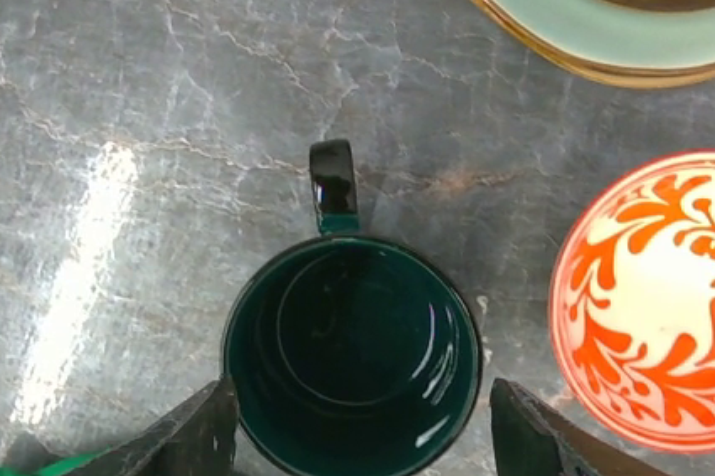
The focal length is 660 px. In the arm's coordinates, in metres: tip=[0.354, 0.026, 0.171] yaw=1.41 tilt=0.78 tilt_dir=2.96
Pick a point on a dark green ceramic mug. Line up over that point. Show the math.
Dark green ceramic mug: at (350, 347)
Where the gripper would land: (362, 324)
Offset right in the picture: about -0.005 m
Offset up in the picture: about -0.010 m
Picture right, in the arm's axes = (cos(yaw), sin(yaw)) = (cos(1.41), sin(1.41)) = (0.160, 0.987)
Picture up, in the arm's axes = (-sin(yaw), cos(yaw)) = (-0.987, 0.160)
Move = offset right * picture right + offset up * picture up = -0.005 * (0.160, 0.987) + (-0.010) * (-0.987, 0.160) = (0.009, -0.007) m
Target = tip + move = (0.354, 0.026) + (0.009, -0.007) = (0.363, 0.019) m
Distance to move = sqrt(0.009^2 + (-0.007)^2) = 0.011 m
Already lined up (within 0.02 m)? 0.011 < 0.02, so yes
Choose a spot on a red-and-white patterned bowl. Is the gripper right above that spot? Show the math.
Red-and-white patterned bowl: at (702, 280)
Where the gripper would land: (362, 324)
Offset right in the picture: about 0.150 m
Offset up in the picture: about 0.019 m
Picture right, in the arm's axes = (cos(yaw), sin(yaw)) = (cos(1.41), sin(1.41)) = (0.160, 0.987)
Picture up, in the arm's axes = (-sin(yaw), cos(yaw)) = (-0.987, 0.160)
Move = offset right * picture right + offset up * picture up = 0.150 * (0.160, 0.987) + 0.019 * (-0.987, 0.160) = (0.005, 0.151) m
Target = tip + move = (0.354, 0.026) + (0.005, 0.151) = (0.359, 0.177) m
Distance to move = sqrt(0.005^2 + 0.151^2) = 0.151 m
Lined up (within 0.02 m)? 0.151 >= 0.02, so no
